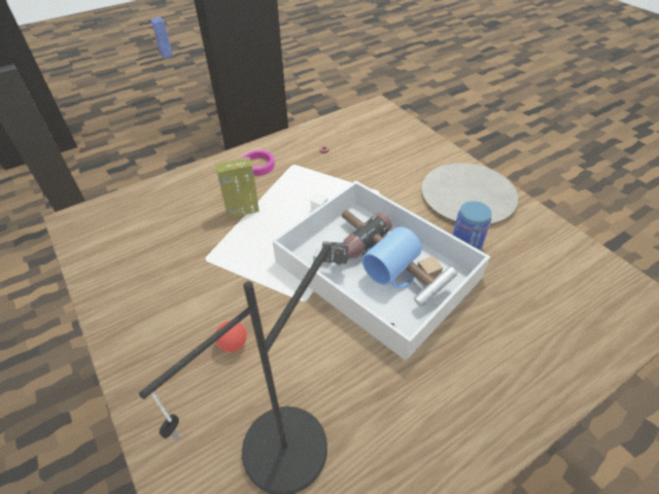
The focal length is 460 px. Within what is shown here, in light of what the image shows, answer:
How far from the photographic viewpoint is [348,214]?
3.911ft

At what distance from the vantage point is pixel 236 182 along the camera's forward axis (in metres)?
1.174

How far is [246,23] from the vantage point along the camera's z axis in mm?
2044

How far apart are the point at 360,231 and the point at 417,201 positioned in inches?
9.90

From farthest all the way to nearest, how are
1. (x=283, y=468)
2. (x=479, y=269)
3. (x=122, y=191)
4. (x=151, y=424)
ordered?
(x=122, y=191), (x=479, y=269), (x=151, y=424), (x=283, y=468)

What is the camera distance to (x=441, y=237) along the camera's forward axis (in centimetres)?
111.4

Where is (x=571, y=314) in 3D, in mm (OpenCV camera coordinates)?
(537, 149, 1026)

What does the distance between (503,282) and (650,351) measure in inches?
12.48

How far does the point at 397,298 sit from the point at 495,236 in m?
0.338

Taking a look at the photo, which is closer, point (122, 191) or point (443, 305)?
point (443, 305)

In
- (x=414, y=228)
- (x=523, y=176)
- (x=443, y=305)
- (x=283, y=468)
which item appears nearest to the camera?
(x=283, y=468)

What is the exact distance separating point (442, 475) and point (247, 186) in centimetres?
79.0

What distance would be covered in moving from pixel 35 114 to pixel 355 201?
1.373 metres

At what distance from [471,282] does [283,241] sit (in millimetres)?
444

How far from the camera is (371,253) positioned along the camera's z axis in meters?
1.028

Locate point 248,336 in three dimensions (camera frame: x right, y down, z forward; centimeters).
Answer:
(-17.4, 19.2, 99.8)

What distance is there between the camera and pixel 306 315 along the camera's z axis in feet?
3.389

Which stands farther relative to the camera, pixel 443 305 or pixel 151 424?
pixel 443 305

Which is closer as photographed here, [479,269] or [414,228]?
[479,269]

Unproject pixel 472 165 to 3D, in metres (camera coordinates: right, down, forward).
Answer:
(0.422, -0.242, 1.372)

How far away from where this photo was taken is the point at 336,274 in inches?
43.66

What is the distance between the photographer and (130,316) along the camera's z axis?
1.037 metres

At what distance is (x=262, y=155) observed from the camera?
56.14 inches
